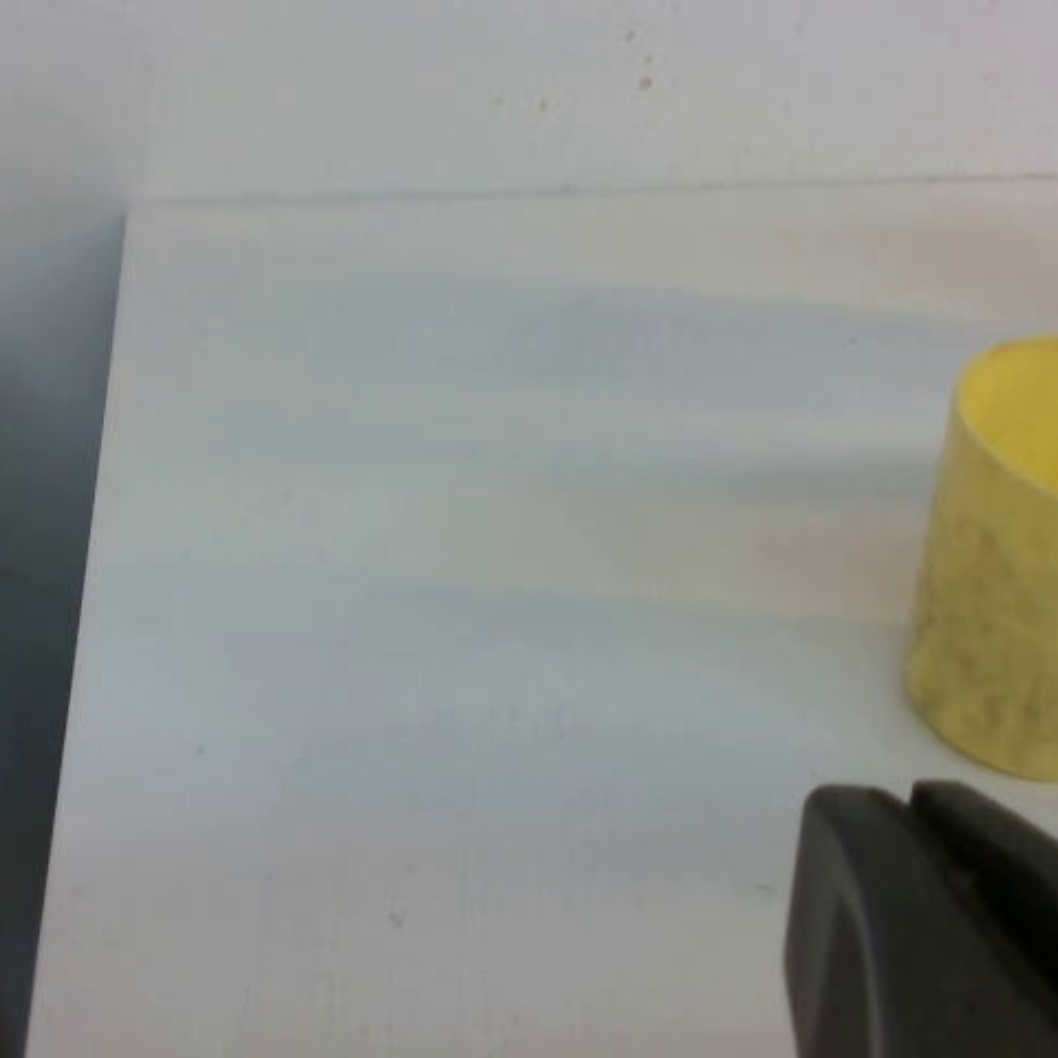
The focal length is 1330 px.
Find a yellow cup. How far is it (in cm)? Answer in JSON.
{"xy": [997, 651], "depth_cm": 30.7}
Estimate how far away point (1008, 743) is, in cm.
32.1
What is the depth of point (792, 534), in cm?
41.0
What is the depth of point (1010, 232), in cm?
56.8
